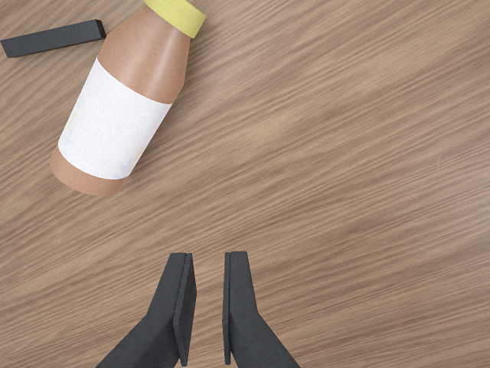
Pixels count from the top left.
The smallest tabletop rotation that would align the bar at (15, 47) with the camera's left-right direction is 10 deg.
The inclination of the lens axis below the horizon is 66 deg.
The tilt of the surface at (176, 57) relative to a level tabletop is 59 deg.
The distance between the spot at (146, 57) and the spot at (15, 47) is 10.5 centimetres.
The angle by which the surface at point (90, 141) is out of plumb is 89 deg.
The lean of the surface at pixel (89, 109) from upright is 70 deg.
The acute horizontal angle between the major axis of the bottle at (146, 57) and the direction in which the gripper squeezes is 53 deg.
